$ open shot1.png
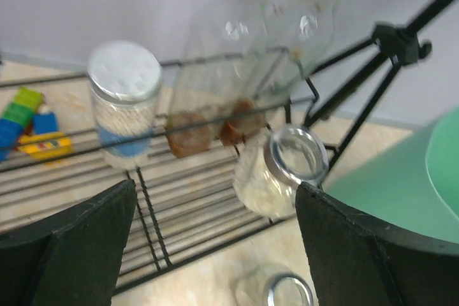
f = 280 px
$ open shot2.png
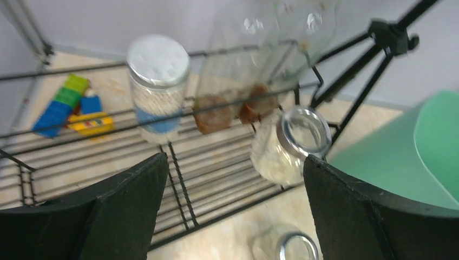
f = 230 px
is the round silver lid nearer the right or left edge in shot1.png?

left

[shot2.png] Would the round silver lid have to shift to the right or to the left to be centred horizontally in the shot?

right

